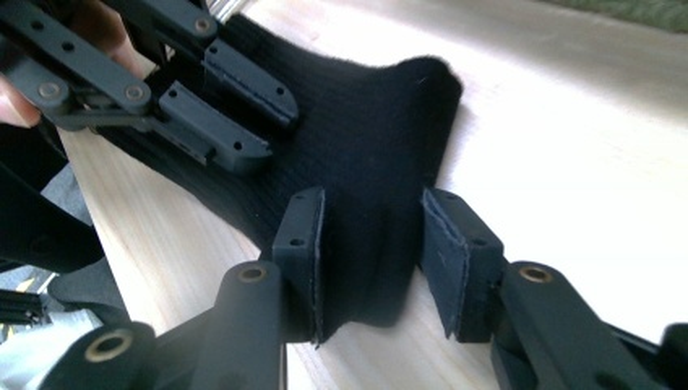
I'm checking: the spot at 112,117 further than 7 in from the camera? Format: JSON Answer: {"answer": false}
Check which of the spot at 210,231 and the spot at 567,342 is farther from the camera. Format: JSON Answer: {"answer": "spot at 210,231"}
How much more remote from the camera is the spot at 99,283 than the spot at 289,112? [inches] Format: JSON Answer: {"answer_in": 5.8}
